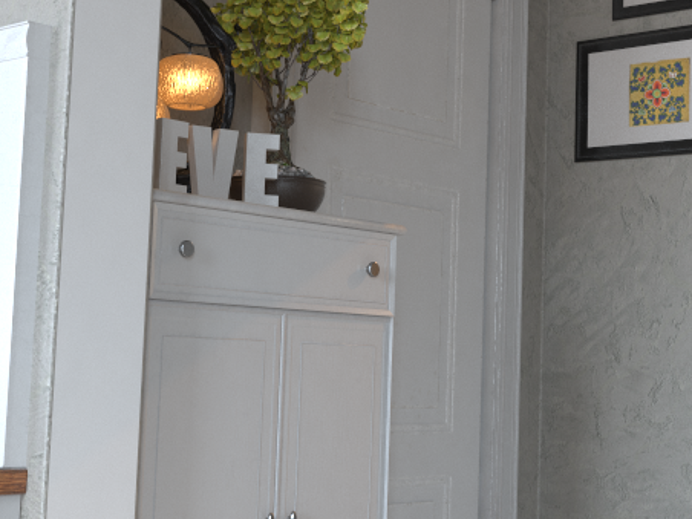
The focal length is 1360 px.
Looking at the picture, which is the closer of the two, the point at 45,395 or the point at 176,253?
the point at 45,395

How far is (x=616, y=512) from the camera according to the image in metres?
3.56

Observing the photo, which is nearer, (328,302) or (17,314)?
(17,314)

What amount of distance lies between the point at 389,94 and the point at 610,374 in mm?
967

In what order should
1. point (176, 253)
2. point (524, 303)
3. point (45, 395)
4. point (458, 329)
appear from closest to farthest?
point (45, 395), point (176, 253), point (458, 329), point (524, 303)

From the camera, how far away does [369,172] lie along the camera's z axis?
3177 mm

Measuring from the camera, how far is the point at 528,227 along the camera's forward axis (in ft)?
12.2

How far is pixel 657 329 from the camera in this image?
3.51 meters

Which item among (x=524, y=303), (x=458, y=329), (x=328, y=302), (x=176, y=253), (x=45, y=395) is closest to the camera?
(x=45, y=395)

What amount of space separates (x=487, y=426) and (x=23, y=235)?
1798 mm

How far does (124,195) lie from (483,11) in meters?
1.72

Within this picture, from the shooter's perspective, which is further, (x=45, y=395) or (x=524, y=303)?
(x=524, y=303)

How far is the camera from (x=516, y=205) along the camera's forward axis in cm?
356

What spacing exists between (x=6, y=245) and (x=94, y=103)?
250mm

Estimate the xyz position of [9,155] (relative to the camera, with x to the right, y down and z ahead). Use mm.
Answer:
(-502, -155, 1989)

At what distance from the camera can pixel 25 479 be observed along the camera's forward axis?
1958 mm

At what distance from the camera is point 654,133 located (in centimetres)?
355

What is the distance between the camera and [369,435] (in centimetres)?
255

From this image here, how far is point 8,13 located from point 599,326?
6.63 feet

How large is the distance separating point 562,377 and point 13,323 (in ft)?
6.70

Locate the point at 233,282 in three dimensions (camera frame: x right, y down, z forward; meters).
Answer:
(-0.19, 0.04, 2.28)

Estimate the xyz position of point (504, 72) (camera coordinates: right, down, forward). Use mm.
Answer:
(408, -485, 3549)

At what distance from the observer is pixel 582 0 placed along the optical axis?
147 inches
